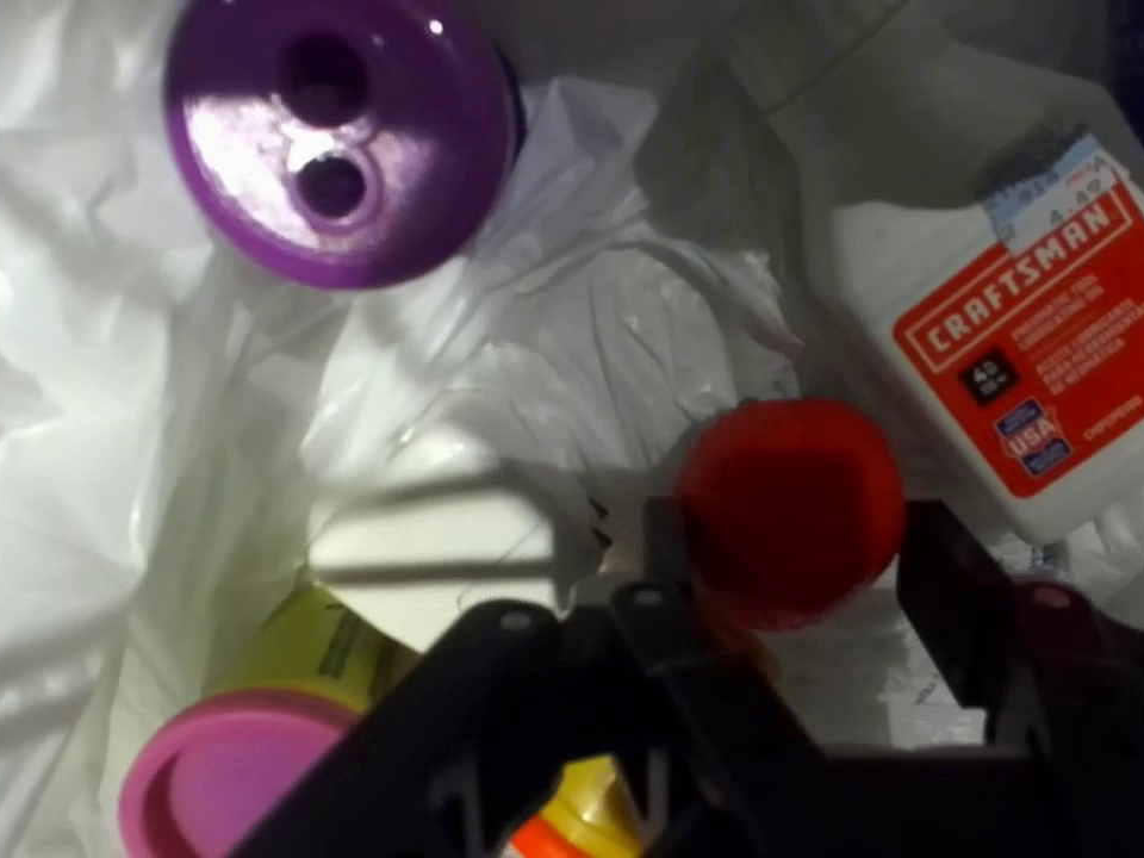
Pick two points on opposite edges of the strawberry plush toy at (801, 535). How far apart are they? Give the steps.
Actual span ≈ 4.1 cm
Opposite edges: (766, 401), (822, 615)
Apparent span = sqrt((822 - 766)^2 + (615 - 401)^2) = 221 px
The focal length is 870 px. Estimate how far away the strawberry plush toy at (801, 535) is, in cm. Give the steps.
Distance = focal length * actual span / apparent span = 870 * 4.1 / 221 = 16.1 cm
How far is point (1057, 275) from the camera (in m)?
0.151
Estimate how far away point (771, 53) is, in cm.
14.5
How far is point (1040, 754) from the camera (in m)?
0.092
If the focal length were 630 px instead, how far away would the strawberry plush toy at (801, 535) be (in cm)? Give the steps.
Distance = focal length * actual span / apparent span = 630 * 4.1 / 221 = 11.7 cm
